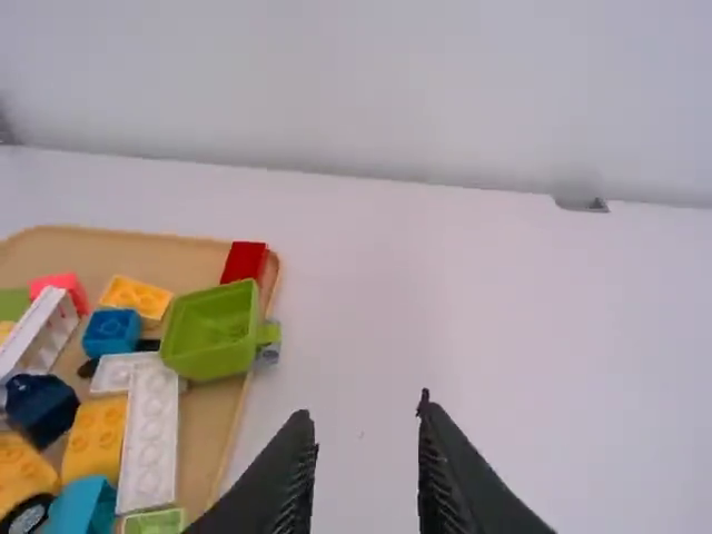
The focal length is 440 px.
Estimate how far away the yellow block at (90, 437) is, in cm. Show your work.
Actual size ≈ 3.4 cm
Endpoints: (69, 435), (122, 442)
Size in pixels = √((122 - 69)² + (442 - 435)²) = 53 px
Depth = focal length × actual size / size in pixels = 440 × 3.4 / 53 = 28.2 cm
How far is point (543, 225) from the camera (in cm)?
50.7
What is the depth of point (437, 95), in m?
0.511
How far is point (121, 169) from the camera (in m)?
0.537
